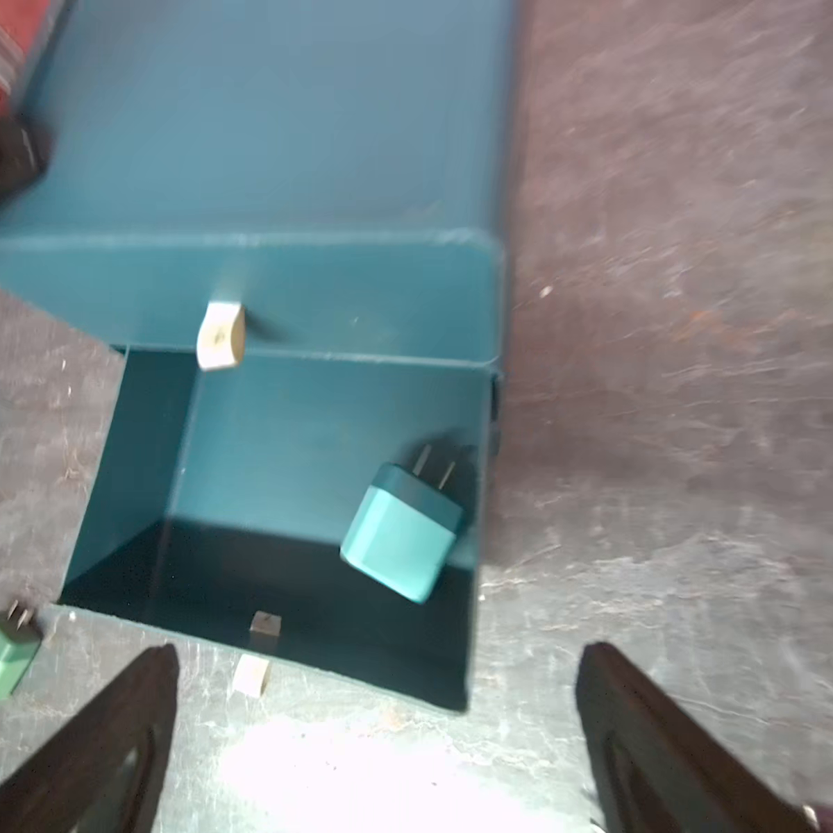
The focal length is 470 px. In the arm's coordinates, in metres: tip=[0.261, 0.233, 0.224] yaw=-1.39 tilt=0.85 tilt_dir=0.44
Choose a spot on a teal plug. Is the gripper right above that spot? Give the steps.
Teal plug: at (402, 534)
Going straight down, the gripper lands at: (470, 619)
Gap right in the image ≈ -0.018 m
Gap up in the image ≈ 0.038 m
Image right, in the arm's axes = (cos(yaw), sin(yaw)) = (cos(-1.39), sin(-1.39)) = (0.180, -0.984)
Image up, in the arm's axes = (-sin(yaw), cos(yaw)) = (0.984, 0.180)
Move = gap right * image right + gap up * image up = -0.018 * (0.180, -0.984) + 0.038 * (0.984, 0.180) = (0.034, 0.025) m
New position = tip + move = (0.261, 0.233) + (0.034, 0.025) = (0.295, 0.258) m
Distance to move = sqrt(0.034^2 + 0.025^2) = 0.042 m
Lined up (within 0.02 m)? 0.042 >= 0.02, so no
